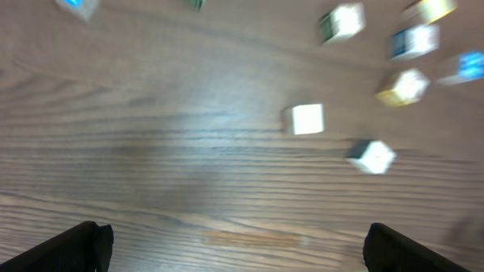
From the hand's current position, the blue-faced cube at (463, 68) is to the right.
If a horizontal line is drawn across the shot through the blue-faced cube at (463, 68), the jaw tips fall below it.
